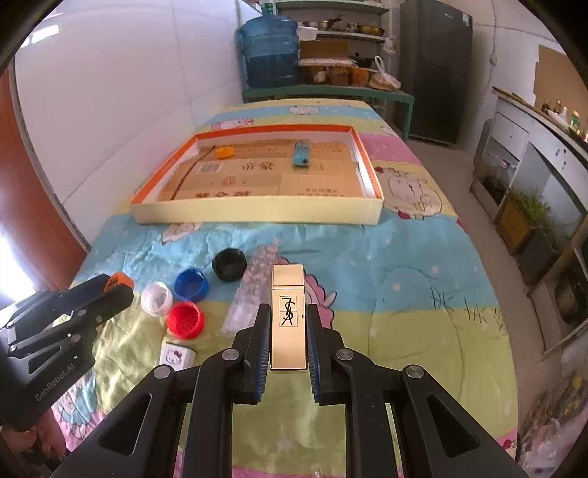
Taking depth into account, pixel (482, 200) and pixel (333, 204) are 1467 mm apart.
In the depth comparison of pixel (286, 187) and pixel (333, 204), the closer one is pixel (333, 204).
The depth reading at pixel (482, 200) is 1029 mm.
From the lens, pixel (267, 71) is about 805 mm away.
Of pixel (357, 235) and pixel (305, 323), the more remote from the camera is pixel (357, 235).
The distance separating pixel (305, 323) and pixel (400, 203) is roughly 210 mm.
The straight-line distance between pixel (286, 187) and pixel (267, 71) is 929 mm.
